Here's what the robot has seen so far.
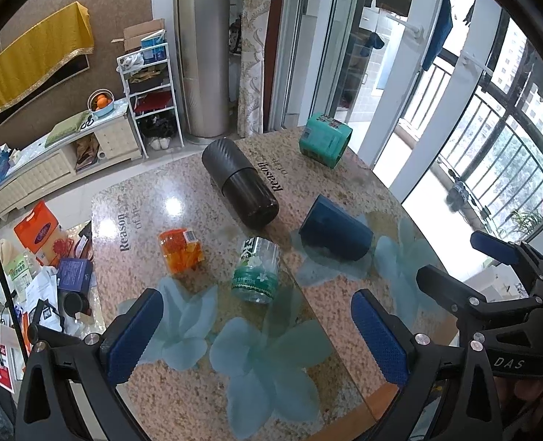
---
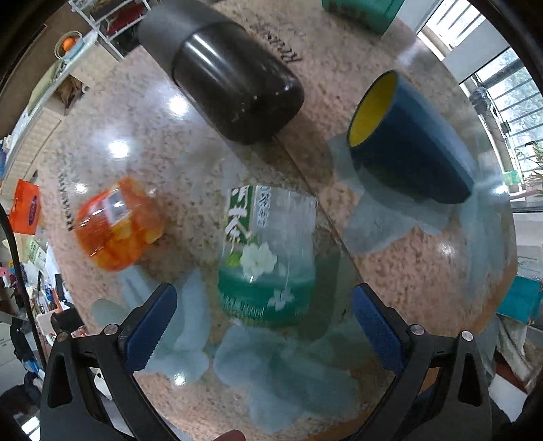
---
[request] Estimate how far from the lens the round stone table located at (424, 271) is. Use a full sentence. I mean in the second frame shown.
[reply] The photo places the round stone table located at (424, 271) at a depth of 16.5 cm.
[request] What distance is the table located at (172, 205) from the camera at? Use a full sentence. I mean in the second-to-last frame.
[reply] Measured from the camera, the table located at (172, 205) is 40.2 cm away.
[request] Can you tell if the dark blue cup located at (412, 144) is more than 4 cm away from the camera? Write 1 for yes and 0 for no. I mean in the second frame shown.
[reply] 1
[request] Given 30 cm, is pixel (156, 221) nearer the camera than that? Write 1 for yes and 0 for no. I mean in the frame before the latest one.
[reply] 0
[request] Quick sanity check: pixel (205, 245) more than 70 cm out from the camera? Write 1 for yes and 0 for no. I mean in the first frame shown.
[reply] 0
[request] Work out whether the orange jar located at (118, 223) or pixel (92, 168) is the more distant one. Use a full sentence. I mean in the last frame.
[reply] Between the orange jar located at (118, 223) and pixel (92, 168), the greater distance from the camera belongs to pixel (92, 168).
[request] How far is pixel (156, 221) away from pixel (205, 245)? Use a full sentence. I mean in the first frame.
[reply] The Euclidean distance from pixel (156, 221) to pixel (205, 245) measures 11.0 cm.
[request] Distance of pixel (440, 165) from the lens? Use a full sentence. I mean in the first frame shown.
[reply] Pixel (440, 165) is at a depth of 177.3 cm.
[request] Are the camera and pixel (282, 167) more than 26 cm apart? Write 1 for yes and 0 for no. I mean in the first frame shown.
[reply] 1
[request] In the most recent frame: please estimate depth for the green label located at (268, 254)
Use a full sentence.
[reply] The photo places the green label located at (268, 254) at a depth of 10.6 cm.
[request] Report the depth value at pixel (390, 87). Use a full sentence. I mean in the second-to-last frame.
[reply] The distance between the lens and pixel (390, 87) is 64.5 cm.
